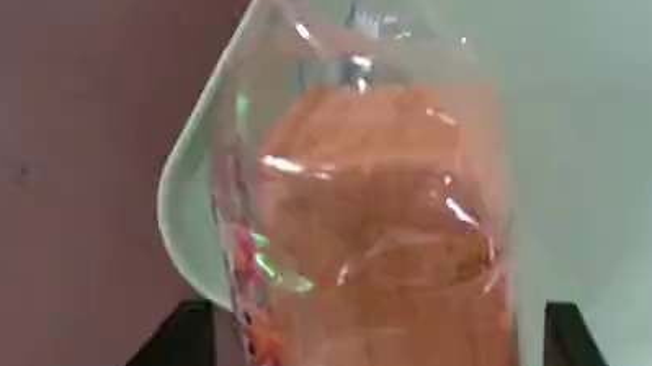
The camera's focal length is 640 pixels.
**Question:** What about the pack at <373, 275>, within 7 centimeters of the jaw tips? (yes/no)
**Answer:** Yes

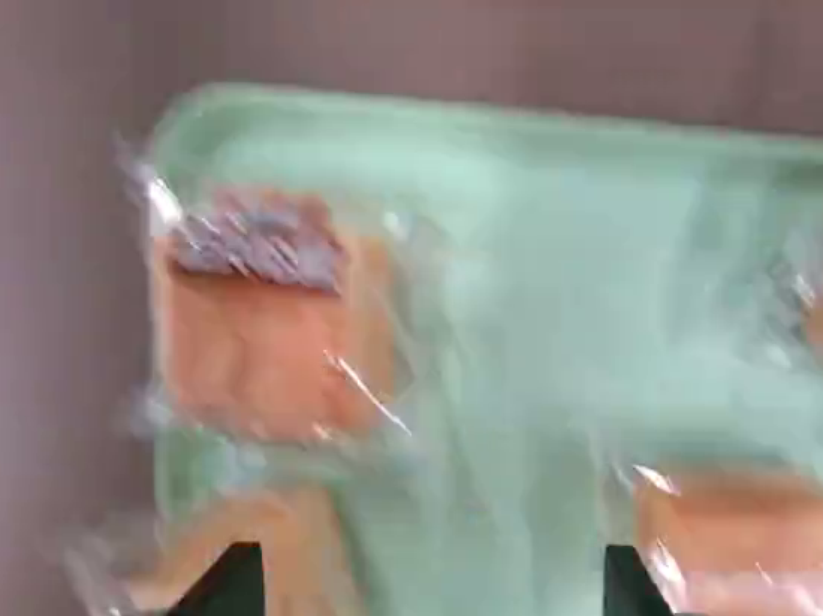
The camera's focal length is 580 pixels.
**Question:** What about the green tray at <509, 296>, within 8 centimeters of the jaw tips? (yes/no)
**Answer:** No

